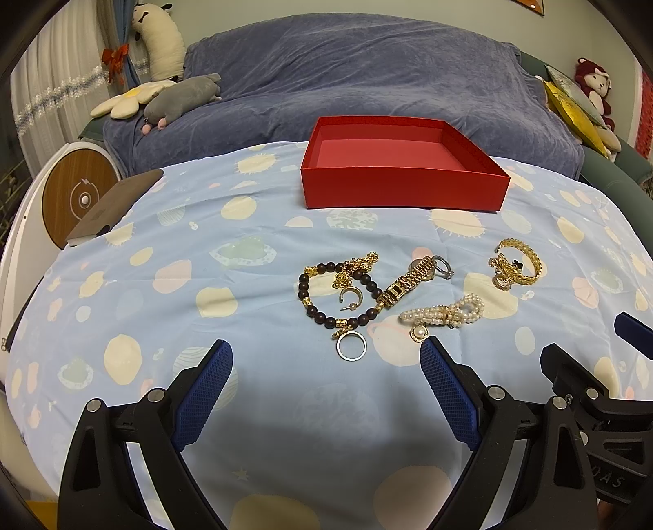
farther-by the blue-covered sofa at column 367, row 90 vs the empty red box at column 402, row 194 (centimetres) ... 55.2
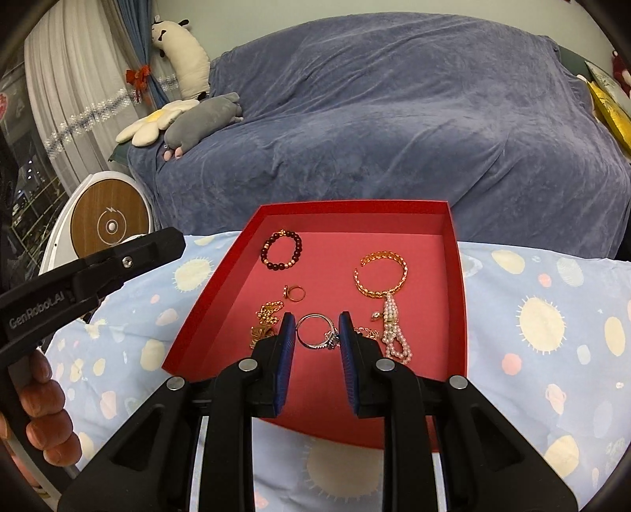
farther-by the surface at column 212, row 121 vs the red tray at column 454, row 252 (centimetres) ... 75.1
